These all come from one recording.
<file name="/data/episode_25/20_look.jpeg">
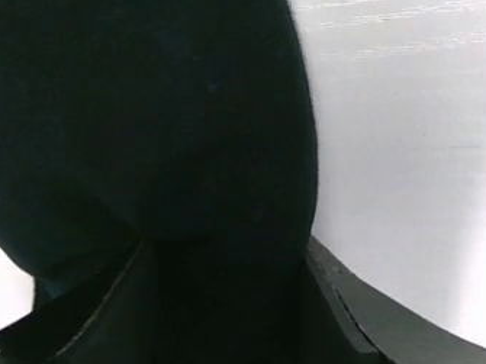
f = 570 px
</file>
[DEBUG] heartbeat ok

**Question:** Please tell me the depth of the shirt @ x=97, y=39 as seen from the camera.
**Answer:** Approx. 13.9 cm

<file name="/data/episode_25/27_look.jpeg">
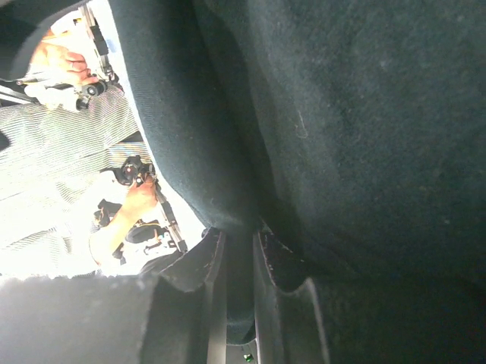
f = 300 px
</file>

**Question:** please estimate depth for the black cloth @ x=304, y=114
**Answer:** Approx. 8.5 cm

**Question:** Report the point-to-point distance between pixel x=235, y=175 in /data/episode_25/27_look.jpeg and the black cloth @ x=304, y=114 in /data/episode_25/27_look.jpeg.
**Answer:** Approx. 4.4 cm

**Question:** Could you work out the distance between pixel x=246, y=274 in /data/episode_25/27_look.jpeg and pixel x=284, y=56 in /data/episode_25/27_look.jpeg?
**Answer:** Approx. 8.7 cm

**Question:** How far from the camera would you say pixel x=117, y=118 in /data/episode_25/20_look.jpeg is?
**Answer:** Approx. 14.4 cm

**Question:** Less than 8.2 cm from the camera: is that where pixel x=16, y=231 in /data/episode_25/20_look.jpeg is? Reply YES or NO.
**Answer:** NO

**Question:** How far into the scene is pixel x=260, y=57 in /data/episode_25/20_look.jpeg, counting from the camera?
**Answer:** Approx. 13.7 cm

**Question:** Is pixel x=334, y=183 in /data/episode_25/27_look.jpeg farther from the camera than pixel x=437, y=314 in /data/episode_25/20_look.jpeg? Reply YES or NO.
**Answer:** NO

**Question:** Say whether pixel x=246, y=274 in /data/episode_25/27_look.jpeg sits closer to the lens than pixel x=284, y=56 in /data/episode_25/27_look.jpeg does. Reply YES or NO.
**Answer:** NO

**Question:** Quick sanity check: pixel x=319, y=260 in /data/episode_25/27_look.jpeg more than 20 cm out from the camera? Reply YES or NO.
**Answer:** NO

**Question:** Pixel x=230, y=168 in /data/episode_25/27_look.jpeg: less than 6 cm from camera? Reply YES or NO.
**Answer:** NO

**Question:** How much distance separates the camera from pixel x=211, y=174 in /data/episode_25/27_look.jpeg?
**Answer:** Approx. 11.9 cm

